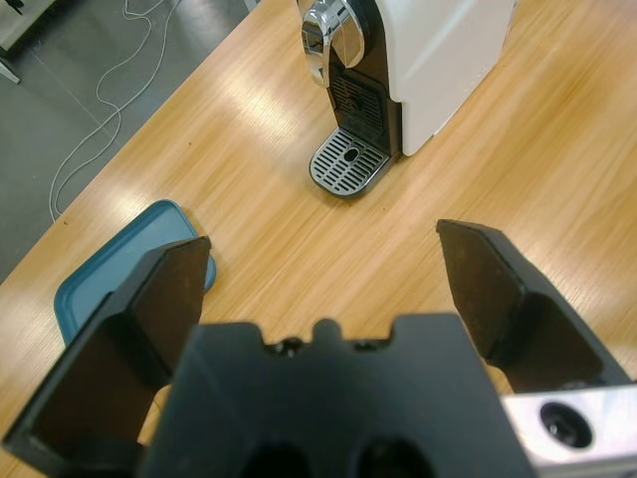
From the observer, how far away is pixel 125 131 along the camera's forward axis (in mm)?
1702

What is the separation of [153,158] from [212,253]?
21.3 cm

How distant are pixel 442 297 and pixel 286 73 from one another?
0.404 metres

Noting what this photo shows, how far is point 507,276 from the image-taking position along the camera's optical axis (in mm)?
78

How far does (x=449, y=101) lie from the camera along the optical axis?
335 millimetres

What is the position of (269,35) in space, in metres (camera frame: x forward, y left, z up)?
(0.491, 0.093, 0.372)

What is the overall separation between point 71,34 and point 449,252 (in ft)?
11.190

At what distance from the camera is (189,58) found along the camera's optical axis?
5.723 ft

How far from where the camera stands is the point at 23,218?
1.728 m

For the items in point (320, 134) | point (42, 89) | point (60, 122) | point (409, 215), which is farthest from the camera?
point (42, 89)

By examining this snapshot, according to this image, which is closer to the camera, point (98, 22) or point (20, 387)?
point (20, 387)

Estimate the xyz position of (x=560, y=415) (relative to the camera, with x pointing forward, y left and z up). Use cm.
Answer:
(4.8, -3.9, -2.6)

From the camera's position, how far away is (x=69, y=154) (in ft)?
5.840

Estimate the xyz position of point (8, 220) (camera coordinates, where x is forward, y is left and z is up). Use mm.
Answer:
(1762, 1951, 232)

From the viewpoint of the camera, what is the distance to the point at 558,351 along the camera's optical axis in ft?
0.220

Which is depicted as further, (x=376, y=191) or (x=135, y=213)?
(x=135, y=213)

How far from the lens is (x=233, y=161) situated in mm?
436

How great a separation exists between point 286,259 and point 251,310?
0.075 m

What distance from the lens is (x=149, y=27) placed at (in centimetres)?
194.5

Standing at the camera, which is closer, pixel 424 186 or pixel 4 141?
pixel 424 186

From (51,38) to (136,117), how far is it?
1.614 m

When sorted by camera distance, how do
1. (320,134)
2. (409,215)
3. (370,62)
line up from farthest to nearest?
(320,134)
(409,215)
(370,62)

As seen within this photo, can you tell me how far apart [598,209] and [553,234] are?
51 mm
